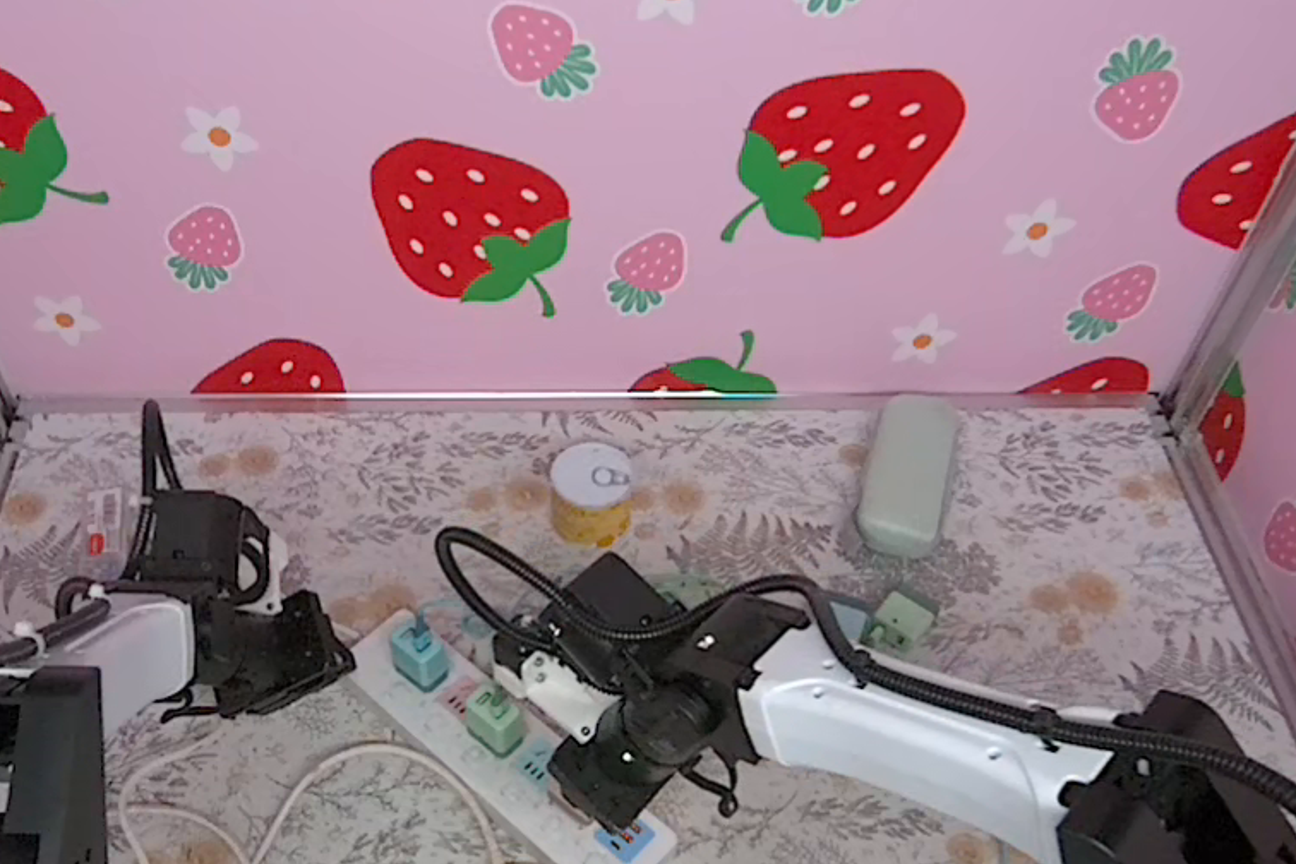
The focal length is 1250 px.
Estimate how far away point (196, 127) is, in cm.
105.1
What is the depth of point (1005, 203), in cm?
111.6
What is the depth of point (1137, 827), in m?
0.488
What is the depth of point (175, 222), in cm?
112.4
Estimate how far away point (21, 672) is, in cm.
57.0
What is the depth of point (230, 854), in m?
0.933
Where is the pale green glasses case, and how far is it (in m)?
(909, 460), 1.162 m
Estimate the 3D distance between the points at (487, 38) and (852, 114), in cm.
31.0
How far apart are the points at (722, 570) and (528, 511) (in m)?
0.186
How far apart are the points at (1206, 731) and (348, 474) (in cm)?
82.1
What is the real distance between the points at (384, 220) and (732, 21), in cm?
34.4
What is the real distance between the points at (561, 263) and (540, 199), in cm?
6.8
